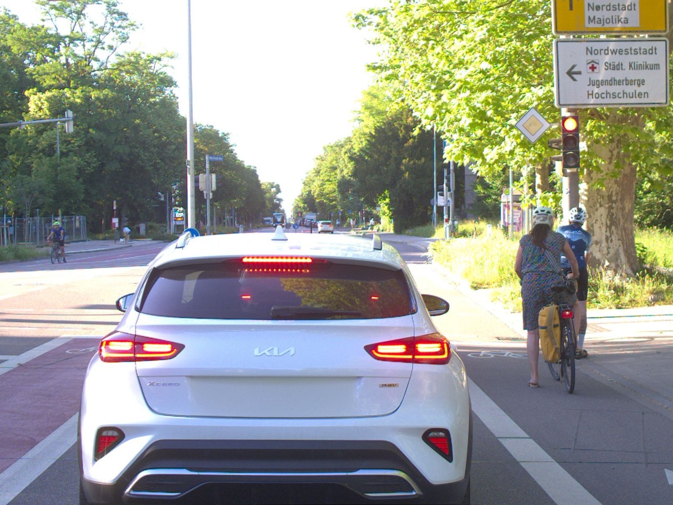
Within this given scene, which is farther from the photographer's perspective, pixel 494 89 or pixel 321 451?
pixel 494 89

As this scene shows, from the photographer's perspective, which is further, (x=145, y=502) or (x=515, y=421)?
(x=515, y=421)

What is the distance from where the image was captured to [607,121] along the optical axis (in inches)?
954

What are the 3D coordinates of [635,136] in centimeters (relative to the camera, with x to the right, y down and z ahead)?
(531, -205, 2554)

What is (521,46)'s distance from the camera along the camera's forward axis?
77.1 feet

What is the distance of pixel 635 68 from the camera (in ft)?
72.9

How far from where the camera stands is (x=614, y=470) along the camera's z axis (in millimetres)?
9217

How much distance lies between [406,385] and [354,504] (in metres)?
0.54

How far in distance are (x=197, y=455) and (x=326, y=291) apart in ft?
2.91

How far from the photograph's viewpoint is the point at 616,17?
872 inches

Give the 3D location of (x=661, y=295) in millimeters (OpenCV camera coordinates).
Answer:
(5556, 731, 24586)

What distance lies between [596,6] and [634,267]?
17.6 feet

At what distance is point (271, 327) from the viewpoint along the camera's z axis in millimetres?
6147

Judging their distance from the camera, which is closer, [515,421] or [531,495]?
[531,495]

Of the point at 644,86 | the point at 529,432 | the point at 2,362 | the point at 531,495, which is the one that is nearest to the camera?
the point at 531,495

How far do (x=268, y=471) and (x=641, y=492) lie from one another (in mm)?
3195

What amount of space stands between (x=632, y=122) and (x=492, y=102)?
3492 mm

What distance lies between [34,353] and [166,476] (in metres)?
11.0

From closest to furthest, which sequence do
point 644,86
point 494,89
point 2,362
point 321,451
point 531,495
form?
point 321,451
point 531,495
point 2,362
point 644,86
point 494,89

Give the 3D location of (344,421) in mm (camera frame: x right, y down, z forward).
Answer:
(34, 711, 6107)

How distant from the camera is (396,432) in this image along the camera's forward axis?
242 inches

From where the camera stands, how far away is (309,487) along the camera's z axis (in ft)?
19.8

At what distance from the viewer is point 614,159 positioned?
25.2 meters
